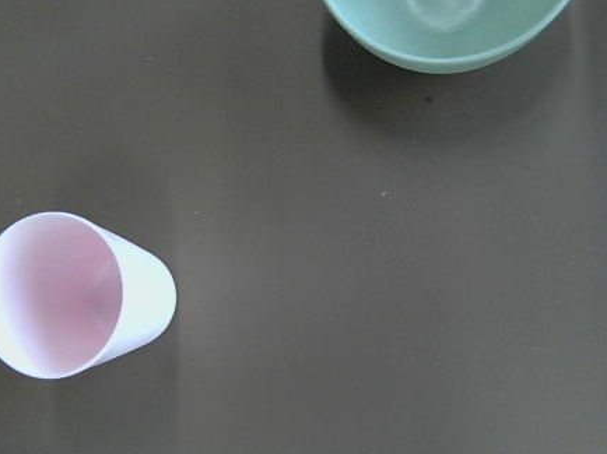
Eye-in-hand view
Input: Can you tell how far the spot at (231, 30) is from the camera?
Options: 8.7 inches | 15.4 inches
Output: 15.4 inches
Input: How far away does the spot at (183, 341) sit from the point where this was shot?
Options: 7.9 inches | 14.7 inches
Output: 14.7 inches
Input: What's the z-distance of the spot at (344, 118) from the camera?
Options: 31.9 inches | 14.6 inches | 6.7 inches | 3.0 inches
Output: 14.6 inches
Input: Would you say the spot at (31, 176) lies more than 20 inches from where the camera is?
Options: Yes | No
Output: No
Input: Who's farther from the camera here, the spot at (283, 363) or the spot at (376, 49)?
Options: the spot at (283, 363) | the spot at (376, 49)
Output: the spot at (283, 363)
Input: How far is the spot at (81, 120) from me, looking through this camera?
Options: 24.3 inches | 15.9 inches | 37.0 inches
Output: 15.9 inches
